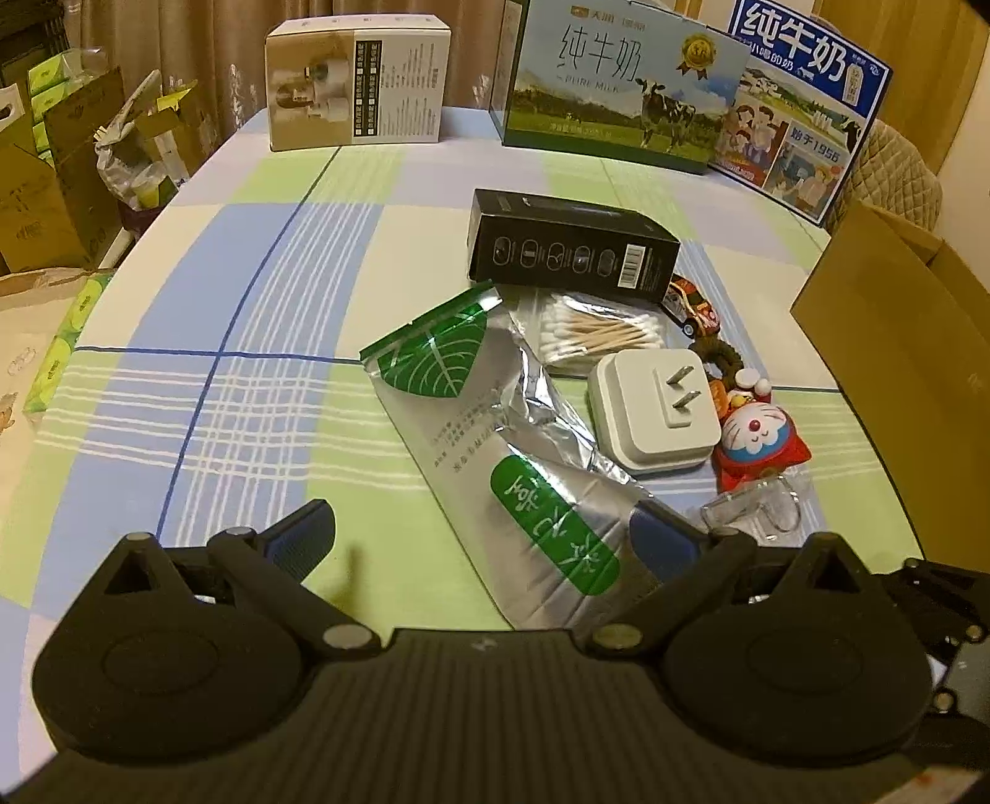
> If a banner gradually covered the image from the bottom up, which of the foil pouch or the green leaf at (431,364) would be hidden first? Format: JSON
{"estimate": "the foil pouch"}
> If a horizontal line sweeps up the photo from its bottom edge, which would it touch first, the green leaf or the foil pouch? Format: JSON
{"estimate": "the foil pouch"}
